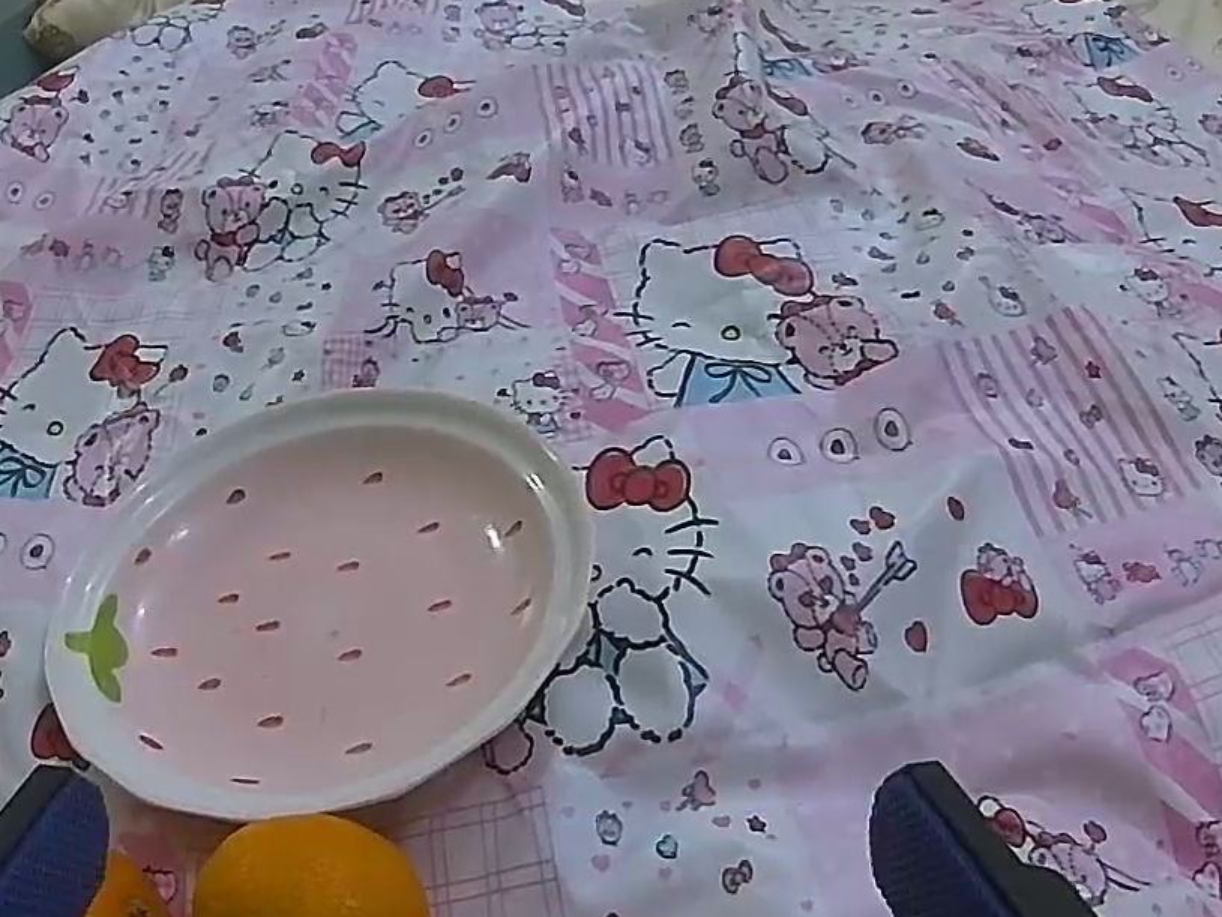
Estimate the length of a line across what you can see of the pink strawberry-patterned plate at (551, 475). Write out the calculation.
Real span ≈ 19.4 cm
Edge pixels: (72, 735), (573, 478)
Span in the image = sqrt((573 - 72)^2 + (735 - 478)^2) = 563 px
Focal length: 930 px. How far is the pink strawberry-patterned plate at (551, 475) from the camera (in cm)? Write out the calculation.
Depth = focal length * real span / span in the image = 930 * 19.4 / 563 = 32.0 cm
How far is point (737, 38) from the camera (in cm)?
52.3
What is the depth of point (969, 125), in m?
0.518
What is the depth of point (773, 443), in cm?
34.7
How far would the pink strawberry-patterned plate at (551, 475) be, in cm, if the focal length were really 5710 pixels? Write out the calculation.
Depth = focal length * real span / span in the image = 5710 * 19.4 / 563 = 196.8 cm
